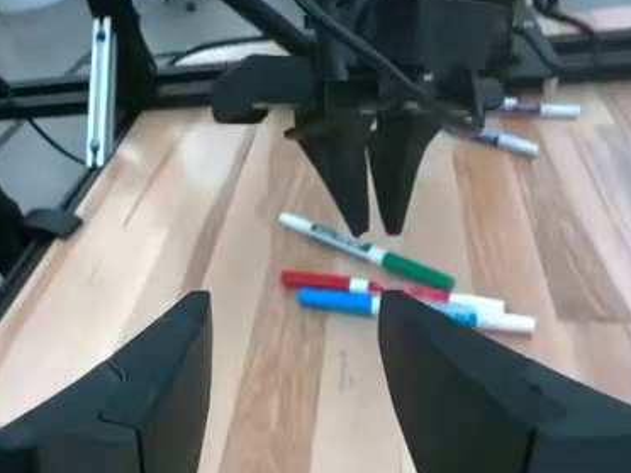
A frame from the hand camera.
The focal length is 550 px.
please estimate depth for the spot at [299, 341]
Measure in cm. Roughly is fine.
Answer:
34 centimeters.
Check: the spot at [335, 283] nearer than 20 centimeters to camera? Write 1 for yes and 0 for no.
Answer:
0
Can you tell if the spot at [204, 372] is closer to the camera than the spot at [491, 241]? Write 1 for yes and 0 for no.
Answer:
1
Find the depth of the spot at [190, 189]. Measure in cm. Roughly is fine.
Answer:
47 centimeters.
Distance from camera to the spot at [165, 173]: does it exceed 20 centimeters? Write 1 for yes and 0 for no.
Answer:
1
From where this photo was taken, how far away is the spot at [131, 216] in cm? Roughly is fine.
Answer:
45 centimeters.
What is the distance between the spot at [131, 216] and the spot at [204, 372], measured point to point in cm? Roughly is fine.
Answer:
38 centimeters.
